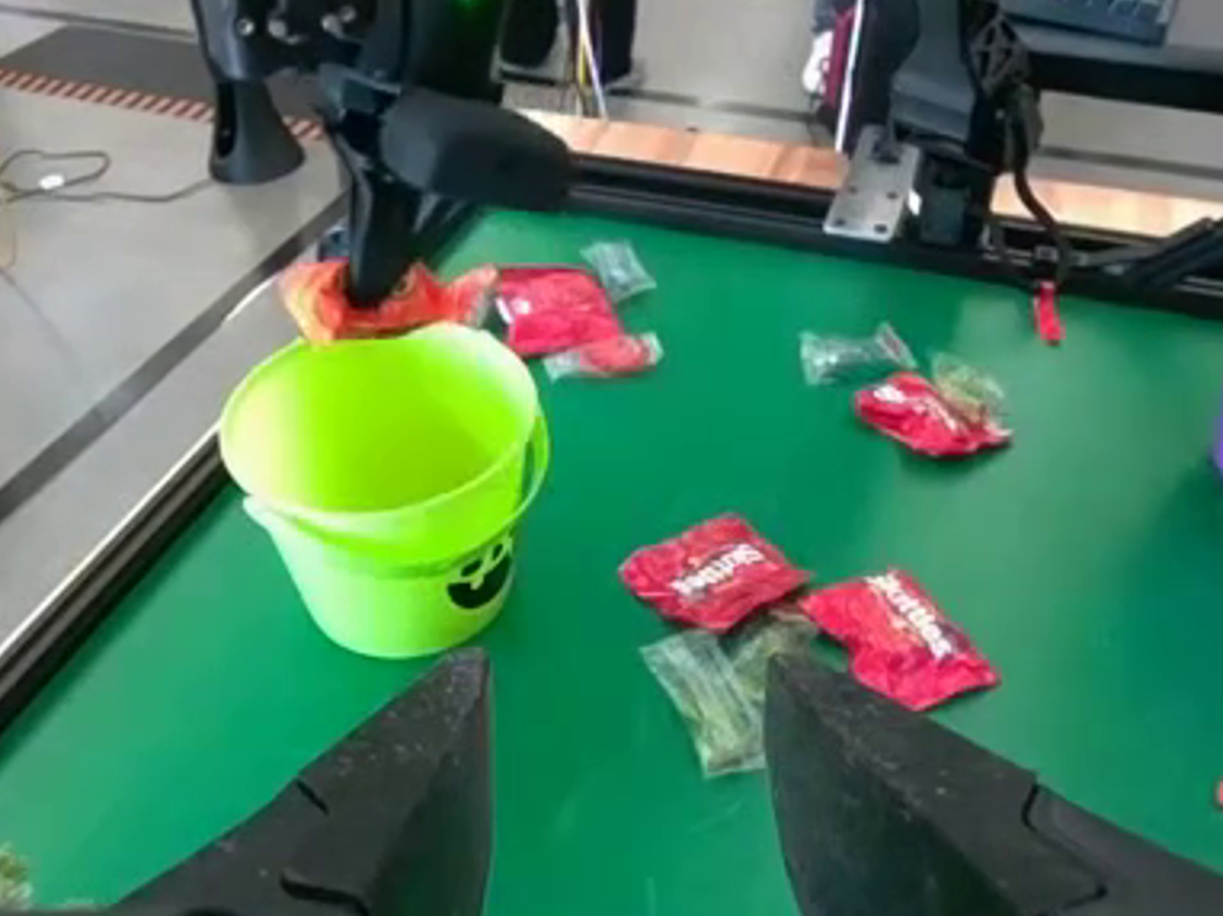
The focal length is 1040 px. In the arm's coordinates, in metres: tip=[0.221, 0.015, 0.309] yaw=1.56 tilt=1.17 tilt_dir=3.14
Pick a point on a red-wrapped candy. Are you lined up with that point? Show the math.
Red-wrapped candy: pixel (917, 661)
Going straight down, the gripper lands: below the picture
Error right in the picture: about 0.168 m
Error up in the picture: about 0.252 m
Picture right, in the arm's axes = (cos(yaw), sin(yaw)) = (cos(1.56), sin(1.56)) = (0.011, 1.000)
Picture up, in the arm's axes = (-sin(yaw), cos(yaw)) = (-1.000, 0.011)
Move = error right * picture right + error up * picture up = 0.168 * (0.011, 1.000) + 0.252 * (-1.000, 0.011) = (-0.250, 0.171) m
Goal = tip + move = (0.221, 0.015) + (-0.250, 0.171) = (-0.029, 0.186) m
Length of the move = sqrt((-0.250)^2 + 0.171^2) = 0.303 m
Lined up (within 0.02 m)? 0.303 >= 0.02, so no
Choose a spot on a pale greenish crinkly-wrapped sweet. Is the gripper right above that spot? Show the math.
Pale greenish crinkly-wrapped sweet: pixel (689, 664)
Going straight down, the gripper lands: below the picture
Error right in the picture: about 0.059 m
Error up in the picture: about 0.255 m
Picture right, in the arm's axes = (cos(yaw), sin(yaw)) = (cos(1.56), sin(1.56)) = (0.011, 1.000)
Picture up, in the arm's axes = (-sin(yaw), cos(yaw)) = (-1.000, 0.011)
Move = error right * picture right + error up * picture up = 0.059 * (0.011, 1.000) + 0.255 * (-1.000, 0.011) = (-0.254, 0.062) m
Goal = tip + move = (0.221, 0.015) + (-0.254, 0.062) = (-0.033, 0.077) m
Length of the move = sqrt((-0.254)^2 + 0.062^2) = 0.261 m
Lined up (within 0.02 m)? 0.261 >= 0.02, so no
